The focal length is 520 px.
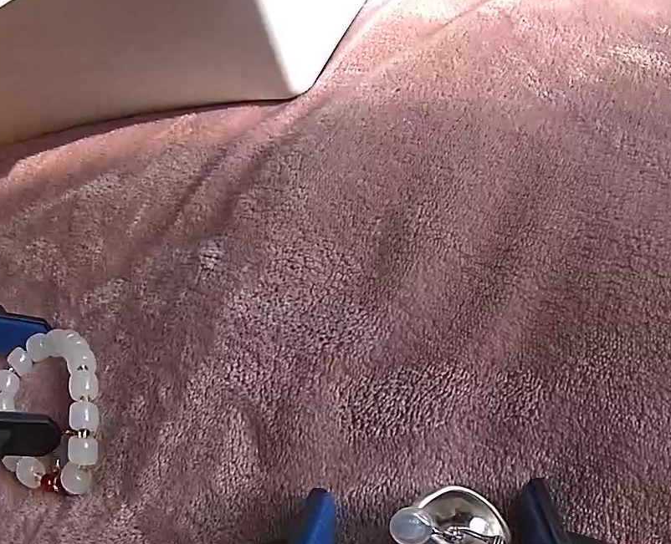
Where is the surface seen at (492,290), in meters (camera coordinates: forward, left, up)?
(0.130, -0.041, -0.004)

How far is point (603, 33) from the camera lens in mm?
192

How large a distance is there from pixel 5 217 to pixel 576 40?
289 millimetres

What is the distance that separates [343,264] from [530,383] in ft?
0.202

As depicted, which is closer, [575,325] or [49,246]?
[575,325]

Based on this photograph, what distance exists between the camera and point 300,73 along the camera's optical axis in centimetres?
21.3

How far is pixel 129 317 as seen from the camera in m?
0.165

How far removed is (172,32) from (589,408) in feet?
0.683

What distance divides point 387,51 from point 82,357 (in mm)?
173

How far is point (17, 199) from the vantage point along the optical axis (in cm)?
24.1

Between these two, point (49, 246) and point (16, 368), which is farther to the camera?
point (49, 246)

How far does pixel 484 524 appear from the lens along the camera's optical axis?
0.338 ft

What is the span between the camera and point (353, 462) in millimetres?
119

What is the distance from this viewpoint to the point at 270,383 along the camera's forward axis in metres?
0.134

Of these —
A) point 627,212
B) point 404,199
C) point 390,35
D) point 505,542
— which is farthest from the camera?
point 390,35

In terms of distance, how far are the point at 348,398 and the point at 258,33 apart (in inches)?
5.83

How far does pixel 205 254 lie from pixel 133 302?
0.101 ft

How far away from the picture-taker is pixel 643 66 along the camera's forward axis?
17.2cm

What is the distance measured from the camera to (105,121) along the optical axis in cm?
25.7

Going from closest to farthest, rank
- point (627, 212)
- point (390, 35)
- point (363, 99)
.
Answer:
point (627, 212) < point (363, 99) < point (390, 35)

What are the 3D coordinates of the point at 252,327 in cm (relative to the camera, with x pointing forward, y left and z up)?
(14.4, 2.4, -1.5)

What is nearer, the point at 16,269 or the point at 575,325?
the point at 575,325

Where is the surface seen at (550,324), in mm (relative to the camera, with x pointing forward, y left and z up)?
(121, -54, -12)
